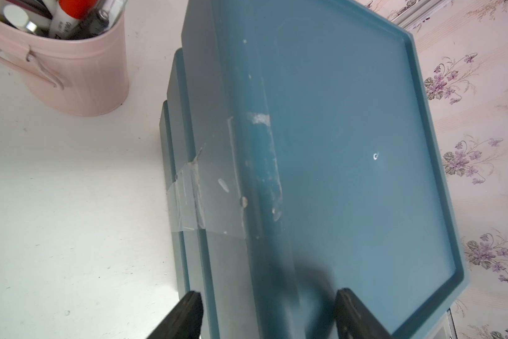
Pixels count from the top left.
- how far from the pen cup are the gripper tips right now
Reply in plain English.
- 8.7in, roughly.
